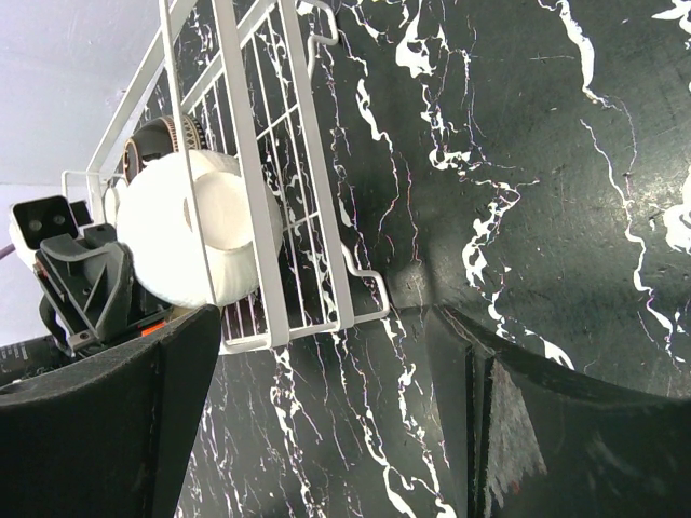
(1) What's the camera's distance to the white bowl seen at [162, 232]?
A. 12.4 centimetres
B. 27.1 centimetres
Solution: B
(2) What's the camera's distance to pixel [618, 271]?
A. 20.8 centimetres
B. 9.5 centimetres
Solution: A
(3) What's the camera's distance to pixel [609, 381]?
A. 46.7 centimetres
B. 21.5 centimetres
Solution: B
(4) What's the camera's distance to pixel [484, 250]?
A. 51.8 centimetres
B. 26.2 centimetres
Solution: B
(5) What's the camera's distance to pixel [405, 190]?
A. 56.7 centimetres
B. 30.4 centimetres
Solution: B
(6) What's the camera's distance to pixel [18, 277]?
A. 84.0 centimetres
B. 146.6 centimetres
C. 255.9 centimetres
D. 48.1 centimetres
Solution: A
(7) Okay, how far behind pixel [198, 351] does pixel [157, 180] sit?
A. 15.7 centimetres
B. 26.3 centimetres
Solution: A
